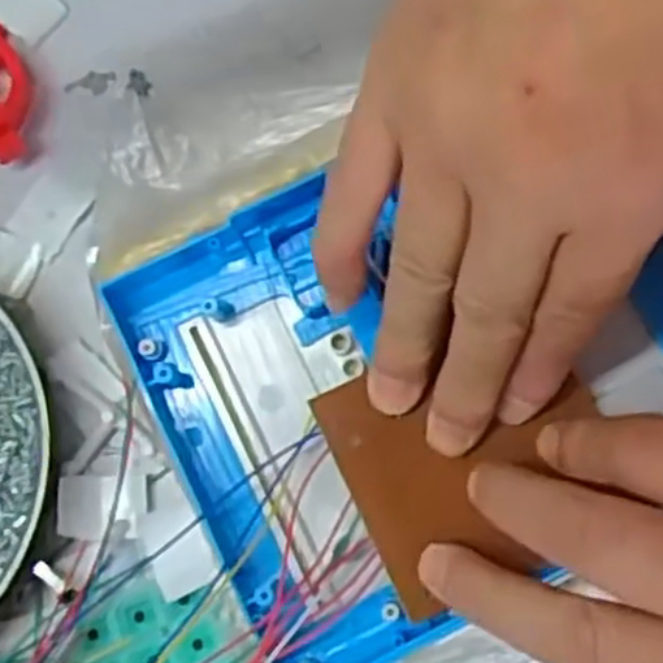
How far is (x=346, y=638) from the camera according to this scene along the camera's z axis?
0.27 meters

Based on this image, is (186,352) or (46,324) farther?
(46,324)

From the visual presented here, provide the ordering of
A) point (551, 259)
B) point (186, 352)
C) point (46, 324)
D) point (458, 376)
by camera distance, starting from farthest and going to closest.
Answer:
point (46, 324) > point (186, 352) > point (458, 376) > point (551, 259)

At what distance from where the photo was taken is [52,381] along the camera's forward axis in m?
0.32

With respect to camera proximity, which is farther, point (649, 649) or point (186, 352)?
point (186, 352)

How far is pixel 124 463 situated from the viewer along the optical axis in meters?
0.32

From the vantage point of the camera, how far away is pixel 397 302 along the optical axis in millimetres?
246

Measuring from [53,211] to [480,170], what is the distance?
0.18 metres

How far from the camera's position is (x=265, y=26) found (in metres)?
0.33

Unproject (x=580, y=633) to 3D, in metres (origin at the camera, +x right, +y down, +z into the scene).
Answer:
(0.058, 0.069, 0.220)

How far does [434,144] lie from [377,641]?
0.14m

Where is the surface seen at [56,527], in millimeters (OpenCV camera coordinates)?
(-88, 62, 310)

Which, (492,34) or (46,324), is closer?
(492,34)

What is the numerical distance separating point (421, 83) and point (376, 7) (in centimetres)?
13.6

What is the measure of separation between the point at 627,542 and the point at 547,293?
5.9cm

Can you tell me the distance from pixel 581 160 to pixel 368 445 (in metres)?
0.11

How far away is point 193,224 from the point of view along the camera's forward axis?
0.29 metres

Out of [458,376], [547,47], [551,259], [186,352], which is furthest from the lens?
[186,352]

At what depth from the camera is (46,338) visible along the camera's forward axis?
32.3 cm

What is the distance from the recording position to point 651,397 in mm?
279

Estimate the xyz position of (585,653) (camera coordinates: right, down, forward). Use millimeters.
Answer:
(58, 73, 219)

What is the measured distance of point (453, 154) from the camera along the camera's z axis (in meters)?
0.21

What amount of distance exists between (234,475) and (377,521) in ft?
0.15
